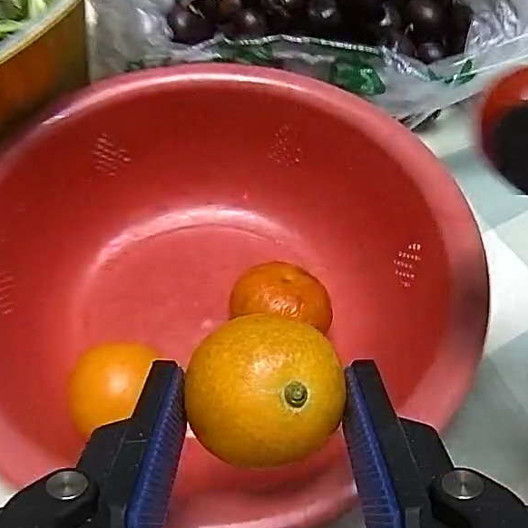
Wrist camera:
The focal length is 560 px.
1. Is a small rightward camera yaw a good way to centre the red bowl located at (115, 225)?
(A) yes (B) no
(B)
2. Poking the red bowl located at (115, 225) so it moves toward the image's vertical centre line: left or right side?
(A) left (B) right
(A)
